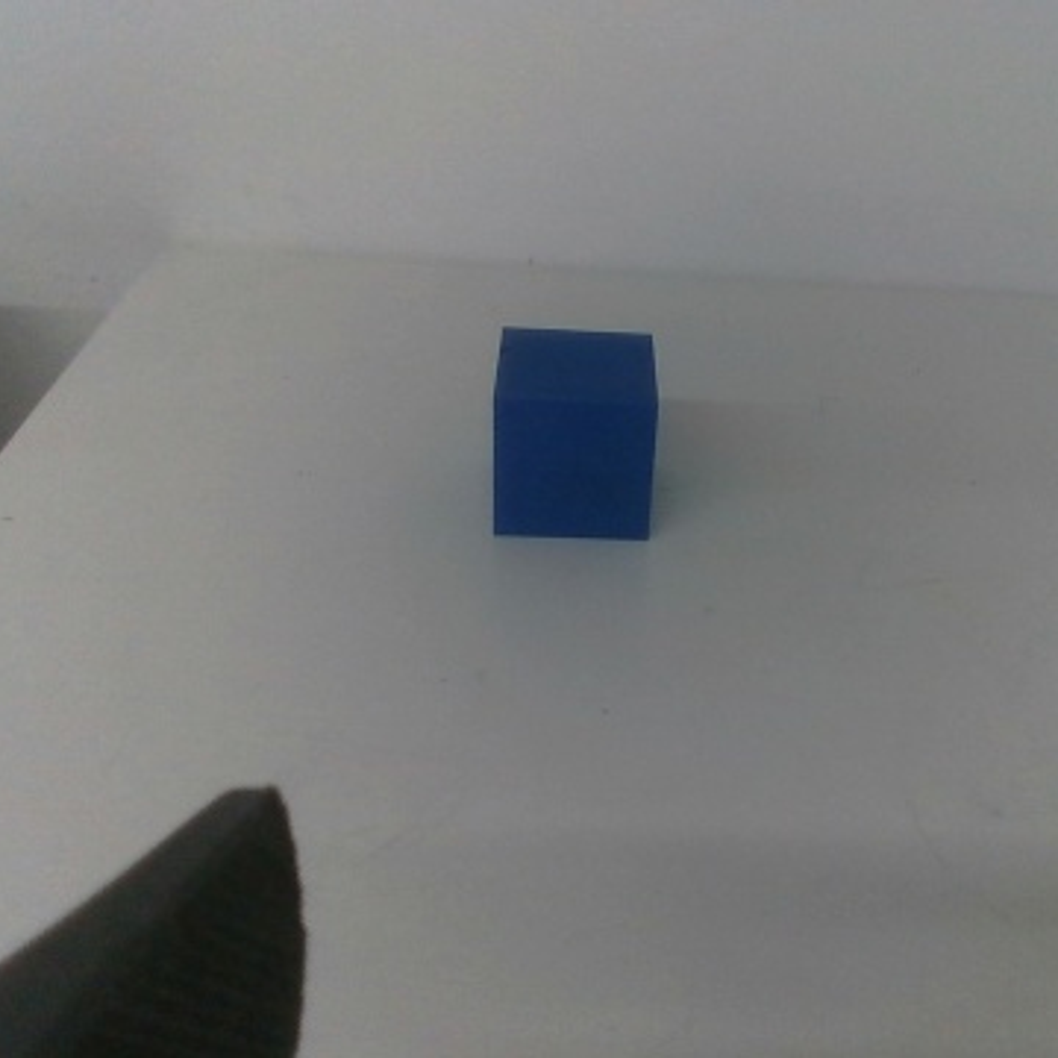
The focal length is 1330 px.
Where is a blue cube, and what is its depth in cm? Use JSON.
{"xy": [577, 433], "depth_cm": 41.4}
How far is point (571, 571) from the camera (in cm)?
42.3
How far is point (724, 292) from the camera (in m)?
0.624
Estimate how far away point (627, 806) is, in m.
0.336
